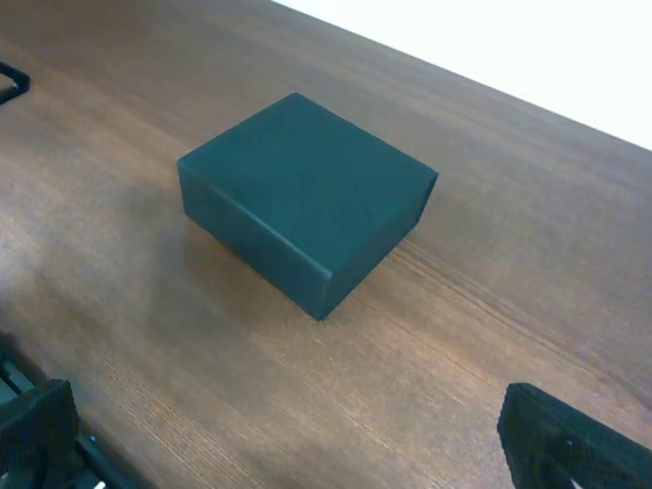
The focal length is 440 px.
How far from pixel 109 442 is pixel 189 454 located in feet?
0.221

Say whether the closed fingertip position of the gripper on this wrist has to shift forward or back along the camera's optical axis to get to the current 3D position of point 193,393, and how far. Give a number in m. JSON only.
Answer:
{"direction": "forward", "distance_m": 0.286}

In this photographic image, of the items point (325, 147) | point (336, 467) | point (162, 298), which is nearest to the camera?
point (336, 467)

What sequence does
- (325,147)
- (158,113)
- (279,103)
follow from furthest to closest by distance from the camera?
(158,113) → (279,103) → (325,147)

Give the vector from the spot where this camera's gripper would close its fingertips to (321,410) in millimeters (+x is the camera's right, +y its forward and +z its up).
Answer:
(4, 292, -111)

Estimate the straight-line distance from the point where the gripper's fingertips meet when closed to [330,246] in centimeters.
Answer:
30.0

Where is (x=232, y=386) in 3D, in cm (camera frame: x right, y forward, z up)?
(-8.4, 38.9, -12.7)

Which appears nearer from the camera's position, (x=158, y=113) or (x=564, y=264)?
(x=564, y=264)

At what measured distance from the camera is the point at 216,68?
699mm

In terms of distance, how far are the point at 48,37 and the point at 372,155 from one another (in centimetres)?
63.1

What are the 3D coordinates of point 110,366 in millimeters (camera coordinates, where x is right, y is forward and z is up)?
(-196, 385, -111)

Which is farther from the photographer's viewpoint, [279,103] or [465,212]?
[465,212]

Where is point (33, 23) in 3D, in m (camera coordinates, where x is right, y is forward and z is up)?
(-0.519, 0.732, 0.393)

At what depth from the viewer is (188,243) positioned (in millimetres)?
479

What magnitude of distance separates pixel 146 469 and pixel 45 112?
20.20 inches

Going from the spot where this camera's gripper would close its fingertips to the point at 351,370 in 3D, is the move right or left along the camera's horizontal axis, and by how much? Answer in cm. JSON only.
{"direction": "right", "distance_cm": 3.1}

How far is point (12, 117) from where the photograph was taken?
1.890 feet

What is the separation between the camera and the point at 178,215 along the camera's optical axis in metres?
0.503

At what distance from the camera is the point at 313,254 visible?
38.4 centimetres

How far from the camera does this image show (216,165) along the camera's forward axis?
439 mm

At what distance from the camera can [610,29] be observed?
629mm

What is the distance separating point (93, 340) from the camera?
0.397 meters

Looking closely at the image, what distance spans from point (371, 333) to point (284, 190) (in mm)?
164

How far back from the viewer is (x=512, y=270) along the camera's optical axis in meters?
0.511

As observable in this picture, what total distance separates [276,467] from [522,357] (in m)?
0.256

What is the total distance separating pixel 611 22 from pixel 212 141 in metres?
0.564

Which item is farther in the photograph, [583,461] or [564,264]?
[564,264]
